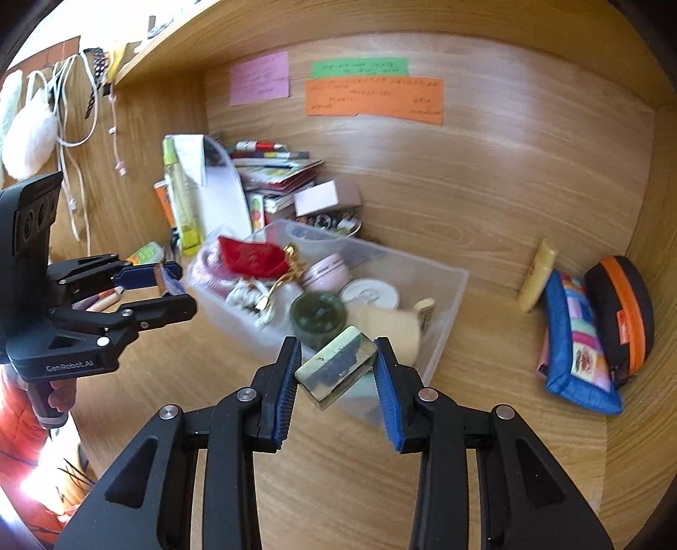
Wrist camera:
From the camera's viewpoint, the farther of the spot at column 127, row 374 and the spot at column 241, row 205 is the spot at column 241, row 205.
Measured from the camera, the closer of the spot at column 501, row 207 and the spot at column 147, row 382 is the spot at column 147, row 382.
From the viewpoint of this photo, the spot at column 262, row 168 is 13.6 inches away.
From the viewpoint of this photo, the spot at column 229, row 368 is 9.8 inches away.
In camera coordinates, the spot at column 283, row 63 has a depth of 12.0 inches.
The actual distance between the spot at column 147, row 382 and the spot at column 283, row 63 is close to 19.2 inches.
